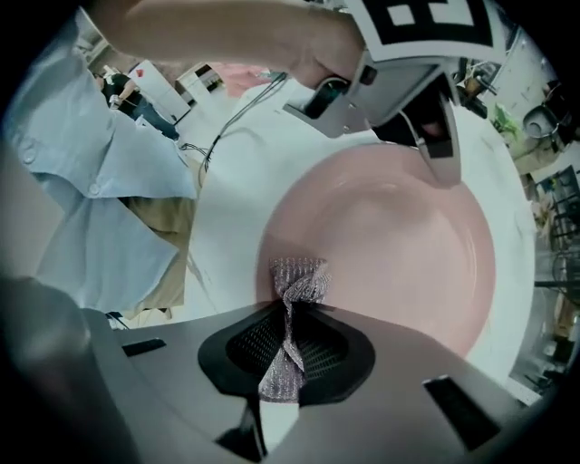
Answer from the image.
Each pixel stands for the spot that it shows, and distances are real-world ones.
distance from point (293, 157) to point (318, 300) is roughly 15.8 cm
The depth of point (400, 177) is 11.1 cm.
From the lens, point (318, 300) is about 10.6 cm away.
Looking through the camera, point (221, 292) is about 14.1 cm away.
Between point (339, 207) and point (293, 157), the greater distance from the camera belongs to point (293, 157).
The depth of point (283, 134) is 16.4 cm.
The segment joining point (221, 292) and point (283, 134) has a length of 21.8 cm.
The direct distance between point (400, 177) and point (311, 284) works out to 13.6 cm.
